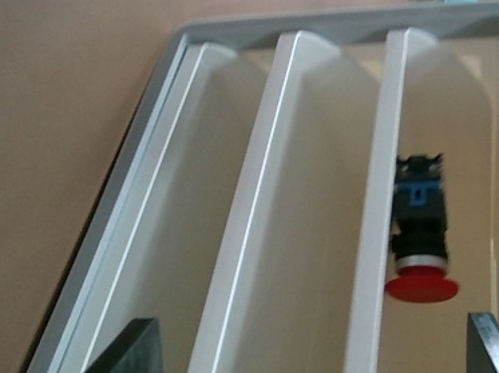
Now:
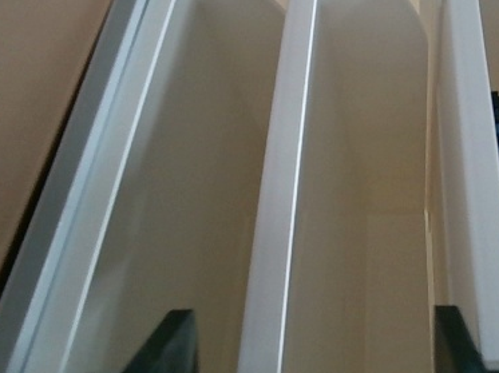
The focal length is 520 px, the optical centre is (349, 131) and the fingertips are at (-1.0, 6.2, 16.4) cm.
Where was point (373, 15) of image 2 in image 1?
[344, 87]
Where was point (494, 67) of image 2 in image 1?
[435, 133]
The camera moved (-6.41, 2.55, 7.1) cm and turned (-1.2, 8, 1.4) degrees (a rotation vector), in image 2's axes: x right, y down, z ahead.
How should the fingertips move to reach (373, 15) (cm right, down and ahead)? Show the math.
Same point in image 1: (344, 87)
Lens distortion: small
Corrected for the turn = (344, 87) rotated by (1.2, -8, -1.4) degrees = (270, 76)
Disparity in x = 270 - 373 = -103 px
Pixels from centre = 270 - 349 = -79 px
Depth = (focal length * move right - pixels from centre * move ahead) / disparity = (520 * (-6.41) - (-79) * 7.1) / (-103) = (-3333.2 - (-560.9)) / (-103) = -2772.3 / (-103) = 26.9 cm
Right of the camera = (x - centre x) * depth / focal length = (373 - 349) * 26.9 / 520 = 1.2 cm
Down from the camera = (y - centre y) * depth / focal length = (15 - 131) * 26.9 / 520 = -6.0 cm
Offset = (right, down, depth) - fingertips = (1.2, -6.0, 26.9) - (-1.0, 6.2, 16.4) = (2.2, -12.2, 10.5) cm
Would closing now pinch that exact spot? no
